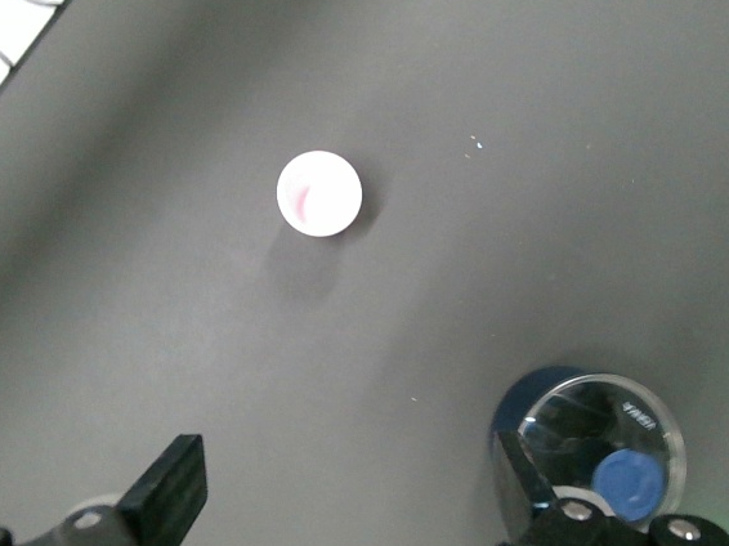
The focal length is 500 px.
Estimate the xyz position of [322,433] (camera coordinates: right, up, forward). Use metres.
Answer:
(-0.044, -0.168, 0.523)

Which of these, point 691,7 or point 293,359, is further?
point 691,7

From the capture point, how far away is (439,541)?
20.73 inches

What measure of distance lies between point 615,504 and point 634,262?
0.880ft

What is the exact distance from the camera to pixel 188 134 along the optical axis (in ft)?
1.72

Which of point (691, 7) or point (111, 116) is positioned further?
point (691, 7)

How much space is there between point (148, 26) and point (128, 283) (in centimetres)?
26.9

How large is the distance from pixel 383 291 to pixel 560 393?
0.20 metres

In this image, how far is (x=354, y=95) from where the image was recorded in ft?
1.76

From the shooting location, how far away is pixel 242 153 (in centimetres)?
52.8

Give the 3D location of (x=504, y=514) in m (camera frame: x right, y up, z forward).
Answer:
(0.040, -0.069, 0.140)

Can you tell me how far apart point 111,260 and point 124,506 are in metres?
0.45

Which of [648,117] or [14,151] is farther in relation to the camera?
[648,117]

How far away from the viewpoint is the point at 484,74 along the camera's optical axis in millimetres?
548

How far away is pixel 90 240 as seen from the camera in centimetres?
51.6

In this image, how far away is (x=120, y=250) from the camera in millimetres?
517

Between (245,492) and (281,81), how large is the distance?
0.43 metres

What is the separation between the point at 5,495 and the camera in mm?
502

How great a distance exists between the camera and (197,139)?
20.70 inches

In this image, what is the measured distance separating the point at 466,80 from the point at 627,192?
0.728 feet

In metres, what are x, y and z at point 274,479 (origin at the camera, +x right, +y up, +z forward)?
(-0.093, -0.215, 0.518)
